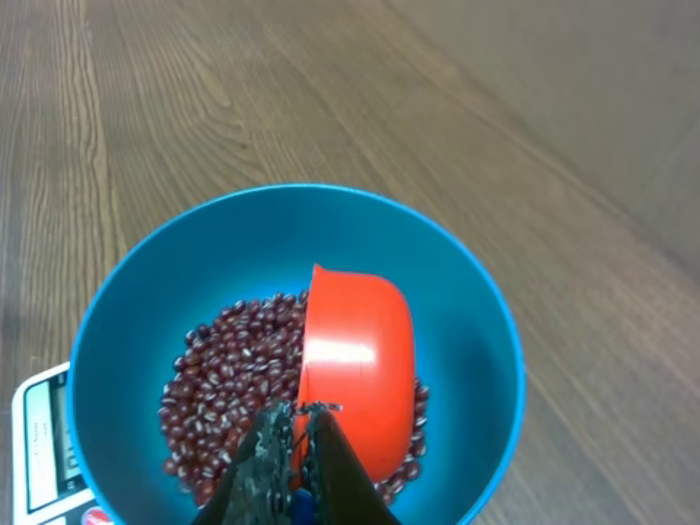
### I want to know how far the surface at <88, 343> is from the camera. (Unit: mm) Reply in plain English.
The range from the camera to the surface at <88, 343> is 172 mm.

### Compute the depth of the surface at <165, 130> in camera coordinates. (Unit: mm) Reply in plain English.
The surface at <165, 130> is at a depth of 423 mm.

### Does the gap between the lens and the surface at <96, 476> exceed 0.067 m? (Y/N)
Y.

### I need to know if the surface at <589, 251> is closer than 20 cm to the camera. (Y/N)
N.

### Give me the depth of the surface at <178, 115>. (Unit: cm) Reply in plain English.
The camera sees the surface at <178, 115> at a depth of 43.9 cm.

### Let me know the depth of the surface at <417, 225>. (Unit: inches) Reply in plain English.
The surface at <417, 225> is at a depth of 8.7 in.

